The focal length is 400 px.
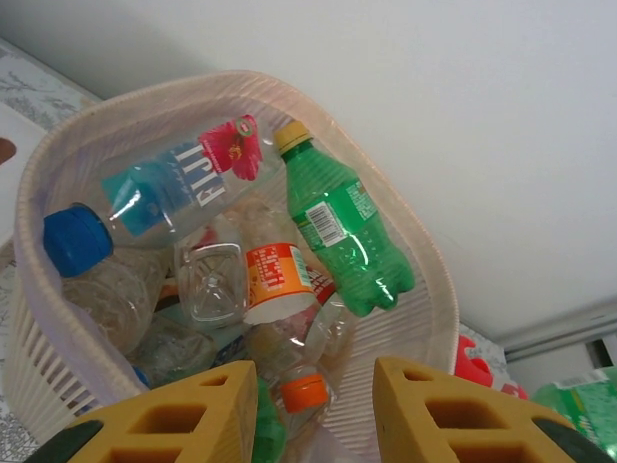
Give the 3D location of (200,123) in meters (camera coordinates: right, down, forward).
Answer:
(-0.069, -0.069, 0.249)

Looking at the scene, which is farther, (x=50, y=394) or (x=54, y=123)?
(x=54, y=123)

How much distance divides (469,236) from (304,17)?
49.5cm

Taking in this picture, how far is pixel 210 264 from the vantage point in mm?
250

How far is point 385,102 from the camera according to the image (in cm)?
56.4

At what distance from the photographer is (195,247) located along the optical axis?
24.7cm

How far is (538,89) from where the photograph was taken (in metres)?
0.527

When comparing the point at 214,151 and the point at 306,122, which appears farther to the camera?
the point at 306,122

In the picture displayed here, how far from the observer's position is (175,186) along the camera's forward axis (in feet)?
0.705

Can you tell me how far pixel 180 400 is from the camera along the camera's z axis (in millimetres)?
71

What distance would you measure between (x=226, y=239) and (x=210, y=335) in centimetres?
6.3

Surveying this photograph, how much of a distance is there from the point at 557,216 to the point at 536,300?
0.278m

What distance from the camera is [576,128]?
0.565 metres

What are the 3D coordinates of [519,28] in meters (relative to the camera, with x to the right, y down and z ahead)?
(0.257, -0.247, 0.474)

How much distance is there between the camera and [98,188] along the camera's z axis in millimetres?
202

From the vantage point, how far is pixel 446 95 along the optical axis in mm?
547

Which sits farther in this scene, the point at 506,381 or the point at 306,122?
the point at 506,381

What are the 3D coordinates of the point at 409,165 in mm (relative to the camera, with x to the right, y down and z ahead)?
(165, -108, 642)

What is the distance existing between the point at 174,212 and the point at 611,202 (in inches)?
28.93

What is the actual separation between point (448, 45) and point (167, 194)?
0.440 meters

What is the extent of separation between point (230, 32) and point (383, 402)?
1.763 ft

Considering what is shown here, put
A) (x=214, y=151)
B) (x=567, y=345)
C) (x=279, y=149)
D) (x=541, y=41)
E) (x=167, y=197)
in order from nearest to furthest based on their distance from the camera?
(x=167, y=197)
(x=214, y=151)
(x=279, y=149)
(x=541, y=41)
(x=567, y=345)

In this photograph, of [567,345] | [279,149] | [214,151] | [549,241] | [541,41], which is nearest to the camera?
[214,151]
